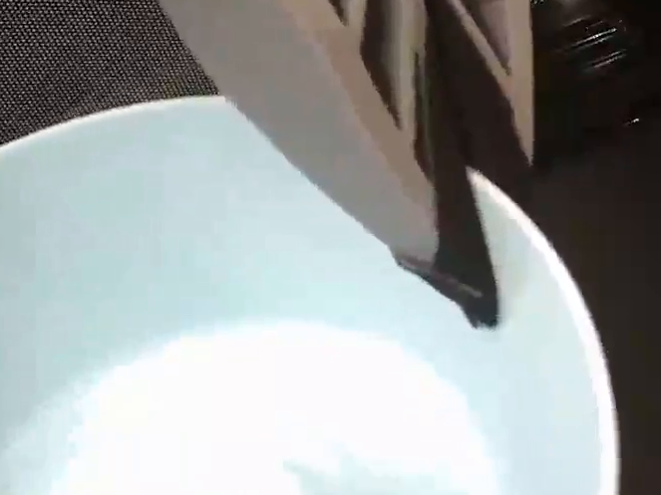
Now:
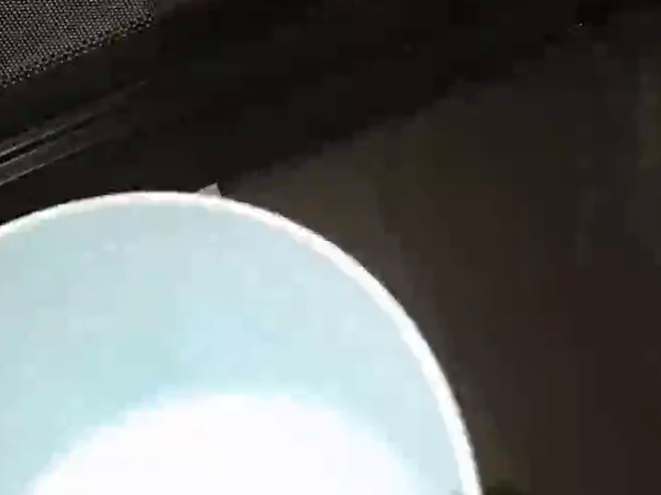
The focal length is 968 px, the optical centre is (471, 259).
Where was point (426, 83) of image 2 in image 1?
hidden
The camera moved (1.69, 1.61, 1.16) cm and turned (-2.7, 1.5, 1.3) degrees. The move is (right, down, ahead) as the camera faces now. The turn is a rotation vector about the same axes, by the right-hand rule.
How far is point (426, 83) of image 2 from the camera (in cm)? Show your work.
Same point in image 1: hidden, so can't triangulate
Estimated depth: about 42.8 cm
